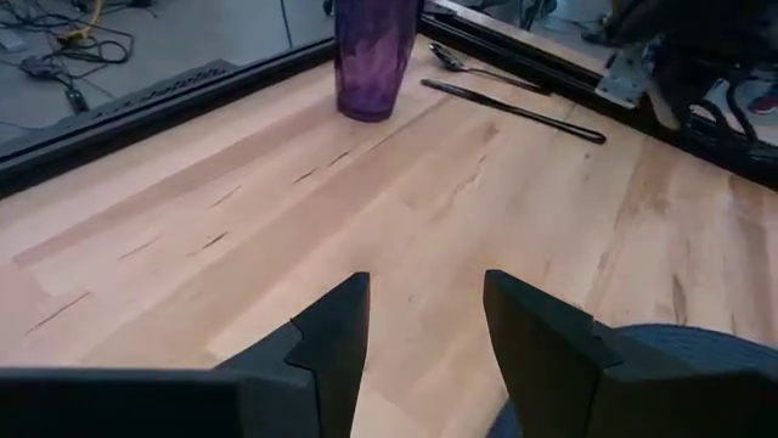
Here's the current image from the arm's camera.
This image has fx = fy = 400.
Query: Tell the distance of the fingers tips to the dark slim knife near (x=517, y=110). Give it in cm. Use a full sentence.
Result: The dark slim knife near (x=517, y=110) is located 41.2 cm from the end effector's fingertips.
